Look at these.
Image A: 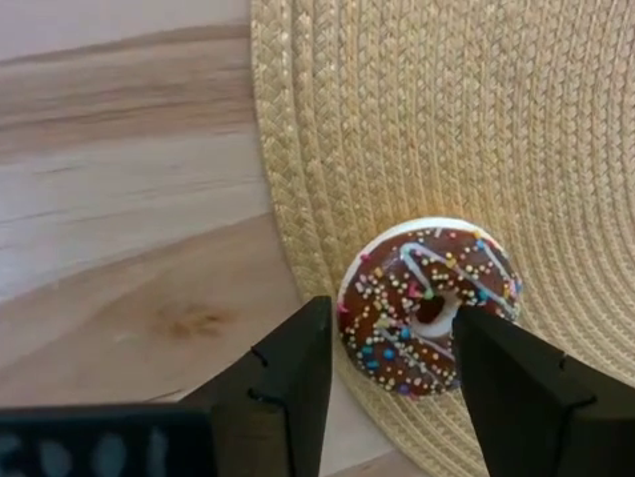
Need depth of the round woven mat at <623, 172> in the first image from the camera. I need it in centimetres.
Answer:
12.2
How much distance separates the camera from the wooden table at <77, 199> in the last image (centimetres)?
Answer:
9.9
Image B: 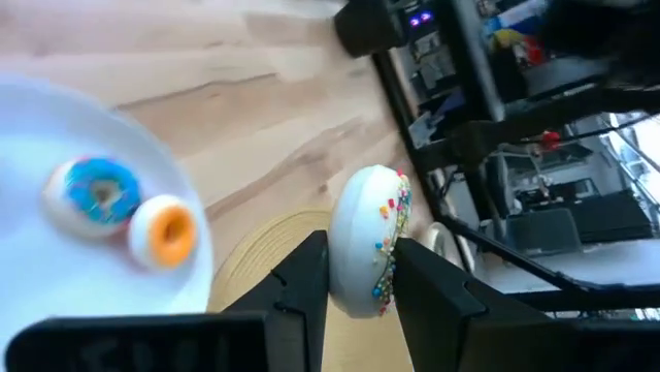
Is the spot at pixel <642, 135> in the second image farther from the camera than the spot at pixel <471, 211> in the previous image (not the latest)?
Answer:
Yes.
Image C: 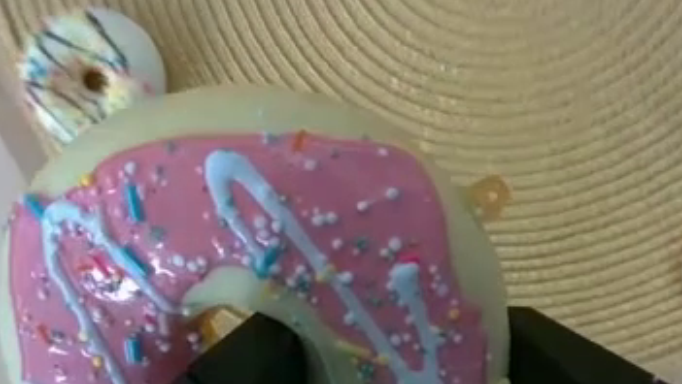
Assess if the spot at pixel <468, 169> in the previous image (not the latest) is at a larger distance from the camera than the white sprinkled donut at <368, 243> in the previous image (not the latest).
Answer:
Yes.
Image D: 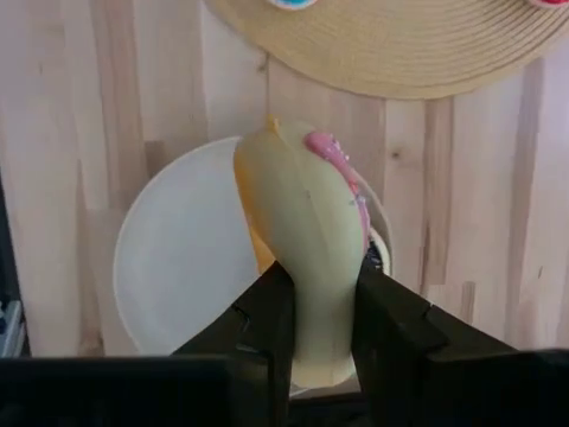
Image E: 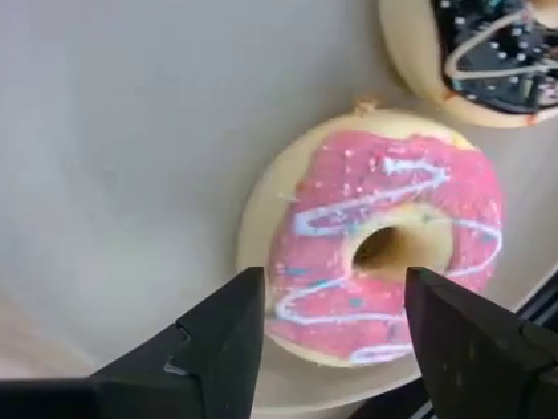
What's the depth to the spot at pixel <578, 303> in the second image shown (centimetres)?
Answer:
65.5
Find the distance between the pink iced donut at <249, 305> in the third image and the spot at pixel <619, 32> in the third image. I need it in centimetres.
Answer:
18.1
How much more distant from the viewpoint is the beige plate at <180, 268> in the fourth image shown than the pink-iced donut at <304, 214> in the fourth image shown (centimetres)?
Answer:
19.3
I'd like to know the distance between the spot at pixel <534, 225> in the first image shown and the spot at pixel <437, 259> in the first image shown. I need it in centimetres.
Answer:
4.4
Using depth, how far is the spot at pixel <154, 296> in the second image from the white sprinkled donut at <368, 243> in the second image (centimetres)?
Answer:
19.0
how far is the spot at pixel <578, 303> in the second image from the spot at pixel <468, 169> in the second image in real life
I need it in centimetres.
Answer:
34.2
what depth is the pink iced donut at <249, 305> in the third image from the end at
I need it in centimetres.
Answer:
8.2
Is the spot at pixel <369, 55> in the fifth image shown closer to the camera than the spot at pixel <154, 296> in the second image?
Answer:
Yes.
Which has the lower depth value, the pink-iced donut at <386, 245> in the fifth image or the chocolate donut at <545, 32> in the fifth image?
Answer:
chocolate donut
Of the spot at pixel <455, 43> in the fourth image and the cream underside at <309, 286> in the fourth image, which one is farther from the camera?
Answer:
spot at pixel <455, 43> in the fourth image
